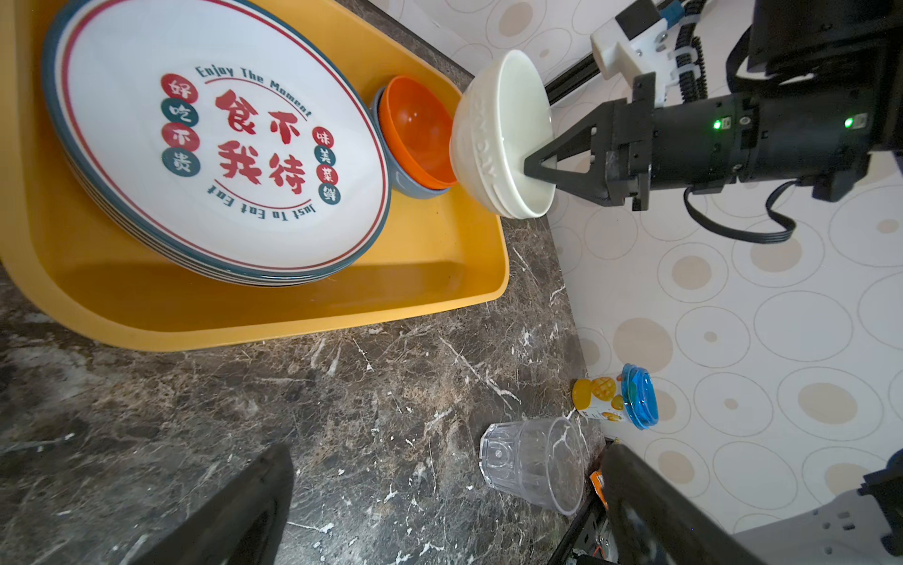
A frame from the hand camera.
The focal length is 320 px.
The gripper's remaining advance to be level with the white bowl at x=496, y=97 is 7.1 inches.
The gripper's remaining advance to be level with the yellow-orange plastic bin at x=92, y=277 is 3.9 inches.
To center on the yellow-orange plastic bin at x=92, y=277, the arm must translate left.
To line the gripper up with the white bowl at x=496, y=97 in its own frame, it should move 1.4 inches to the right and 3.8 inches up.
